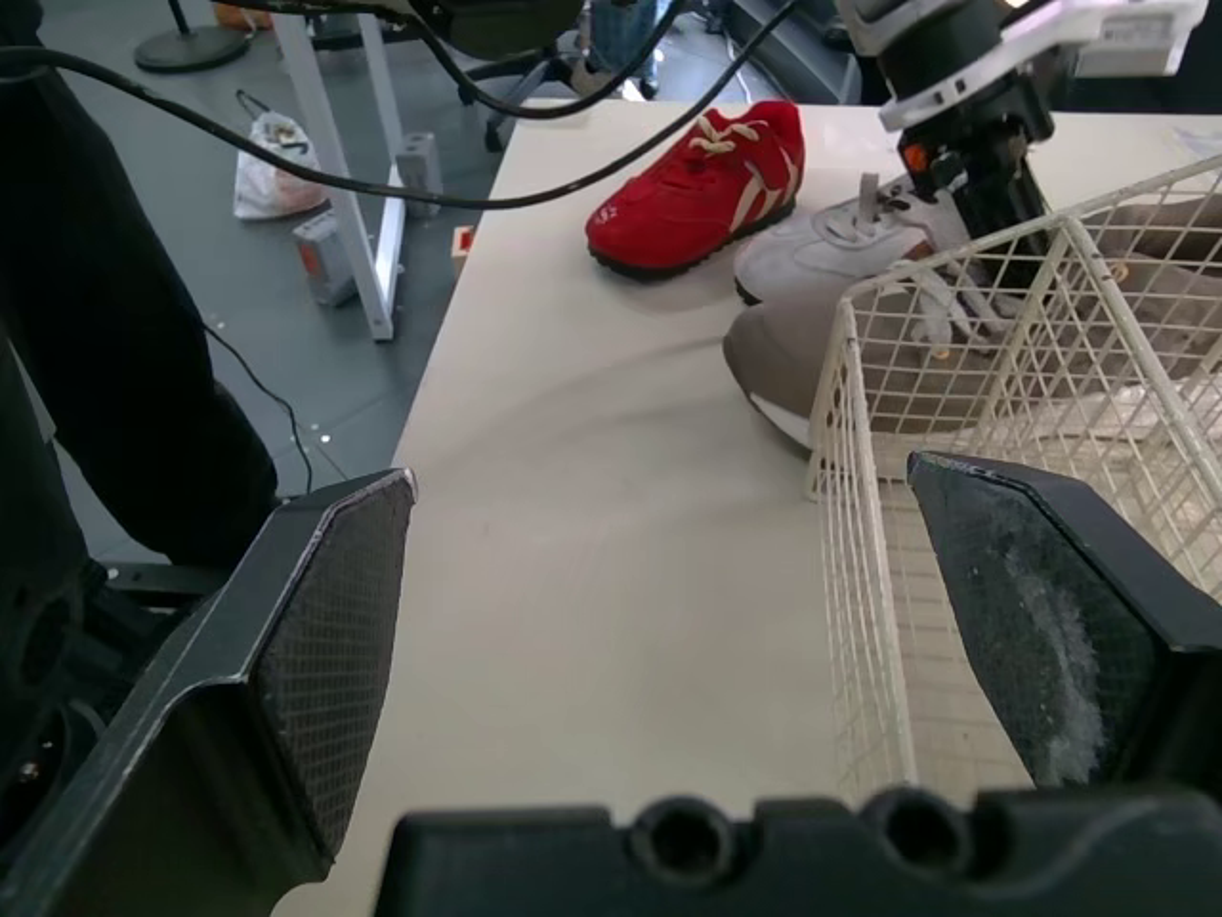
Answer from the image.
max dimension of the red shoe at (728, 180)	15.0 cm
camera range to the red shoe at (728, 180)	44.0 cm
